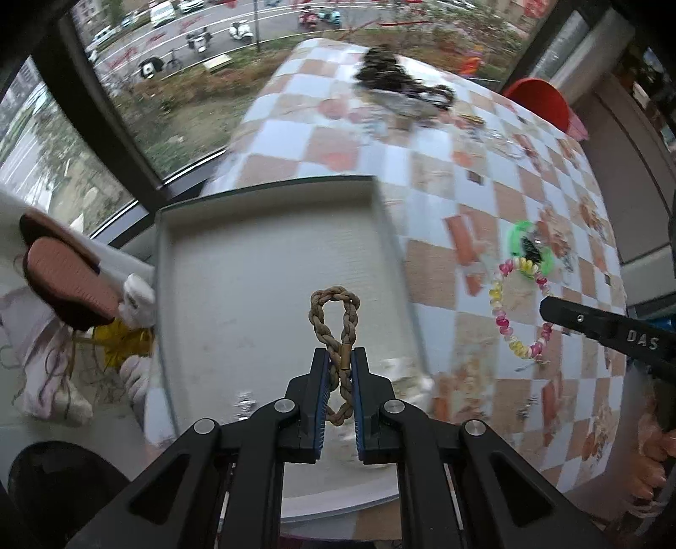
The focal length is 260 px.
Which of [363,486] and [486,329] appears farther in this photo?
[486,329]

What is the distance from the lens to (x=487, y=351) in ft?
0.79

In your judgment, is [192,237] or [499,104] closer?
[192,237]

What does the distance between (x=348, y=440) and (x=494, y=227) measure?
28.6cm

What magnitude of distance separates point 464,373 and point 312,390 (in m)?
0.20

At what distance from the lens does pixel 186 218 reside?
0.696ft

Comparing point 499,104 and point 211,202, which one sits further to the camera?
point 499,104

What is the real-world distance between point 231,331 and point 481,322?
245 mm

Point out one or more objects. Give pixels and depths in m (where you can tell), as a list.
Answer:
- braided brown rope bracelet [335,315]
- shallow grey tray [262,270]: 0.225 m

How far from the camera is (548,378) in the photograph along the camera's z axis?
239 millimetres

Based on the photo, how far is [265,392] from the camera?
0.659 feet

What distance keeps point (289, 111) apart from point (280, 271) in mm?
224

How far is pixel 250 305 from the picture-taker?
0.22 metres

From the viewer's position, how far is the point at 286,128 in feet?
0.89

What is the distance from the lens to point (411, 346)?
21.1cm

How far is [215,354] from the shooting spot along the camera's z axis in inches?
7.99

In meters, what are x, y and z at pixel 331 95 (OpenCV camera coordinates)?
(-0.013, -0.276, 0.299)

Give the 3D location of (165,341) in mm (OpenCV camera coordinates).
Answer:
(-145, 44, 178)
